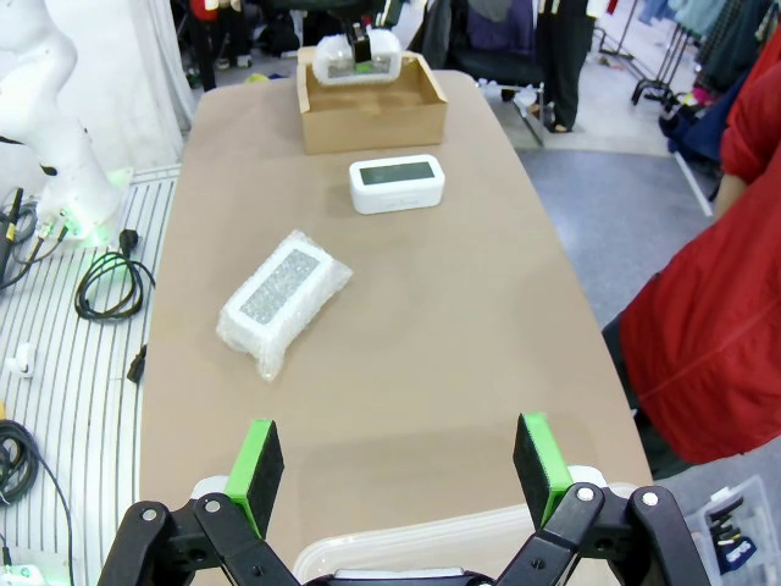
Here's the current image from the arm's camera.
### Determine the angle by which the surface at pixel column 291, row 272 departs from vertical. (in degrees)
88 deg

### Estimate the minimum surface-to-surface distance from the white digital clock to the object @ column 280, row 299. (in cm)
11 cm

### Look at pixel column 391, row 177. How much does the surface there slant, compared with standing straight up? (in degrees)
90 deg

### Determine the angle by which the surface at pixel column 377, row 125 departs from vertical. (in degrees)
1 deg

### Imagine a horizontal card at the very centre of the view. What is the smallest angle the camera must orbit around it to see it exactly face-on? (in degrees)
34 deg

